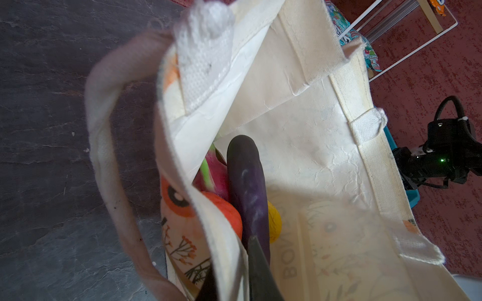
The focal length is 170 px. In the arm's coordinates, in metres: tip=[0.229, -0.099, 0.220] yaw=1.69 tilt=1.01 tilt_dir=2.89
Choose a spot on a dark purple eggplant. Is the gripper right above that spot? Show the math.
Dark purple eggplant: pixel (248, 199)
Spot straight below the gripper: (167, 240)
Error right in the picture ≈ 0.062 m
Error up in the picture ≈ 0.042 m
Picture right, in the arm's axes = (cos(yaw), sin(yaw)) = (cos(1.69), sin(1.69)) = (-0.119, 0.993)
Picture up, in the arm's axes = (-sin(yaw), cos(yaw)) = (-0.993, -0.119)
Move = error right * picture right + error up * picture up = 0.062 * (-0.119, 0.993) + 0.042 * (-0.993, -0.119) = (-0.049, 0.057) m
Goal = tip + move = (0.229, -0.099) + (-0.049, 0.057) = (0.180, -0.042) m
Distance to move = sqrt((-0.049)^2 + 0.057^2) = 0.075 m
Lined up (within 0.02 m)? 0.075 >= 0.02, so no
